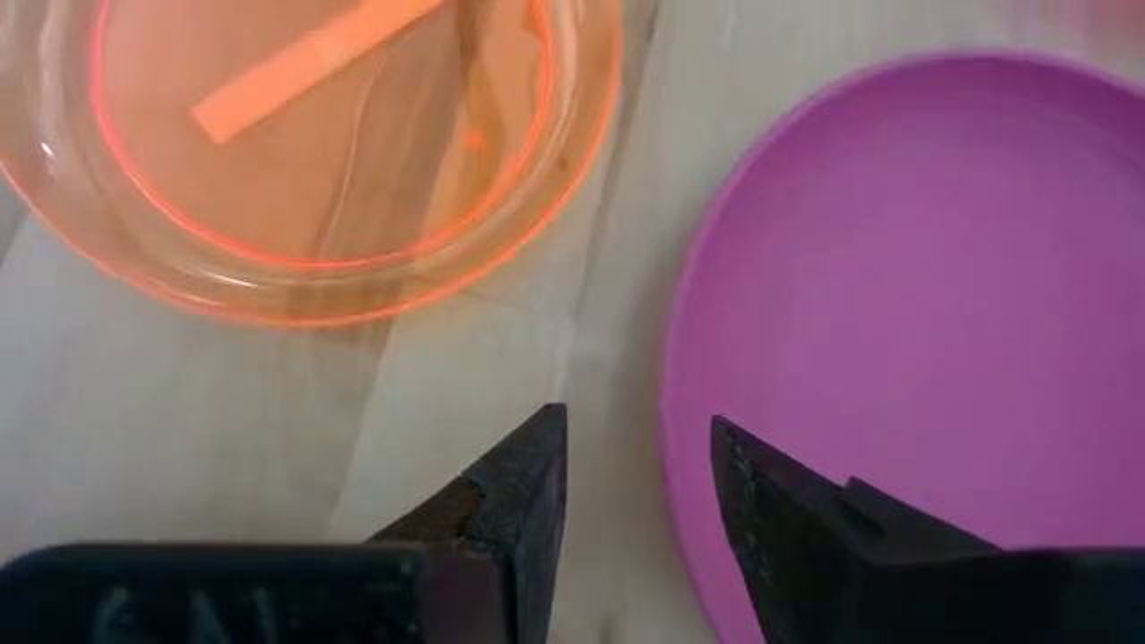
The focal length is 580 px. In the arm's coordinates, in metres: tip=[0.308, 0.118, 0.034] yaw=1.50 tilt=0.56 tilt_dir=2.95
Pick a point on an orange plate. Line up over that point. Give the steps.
Orange plate: at (324, 163)
Spot straight below the gripper: (607, 427)
Error right in the image ≈ -0.076 m
Error up in the image ≈ 0.068 m
Image right, in the arm's axes = (cos(yaw), sin(yaw)) = (cos(1.50), sin(1.50)) = (0.071, 0.997)
Image up, in the arm's axes = (-sin(yaw), cos(yaw)) = (-0.997, 0.071)
Move = error right · image right + error up · image up = -0.076 · (0.071, 0.997) + 0.068 · (-0.997, 0.071) = (-0.073, -0.071) m
Target = tip + move = (0.308, 0.118) + (-0.073, -0.071) = (0.235, 0.047) m
Length of the move = √((-0.073)² + (-0.071)²) = 0.102 m
Lined up already (within 0.02 m)? 0.102 ≥ 0.02, so no
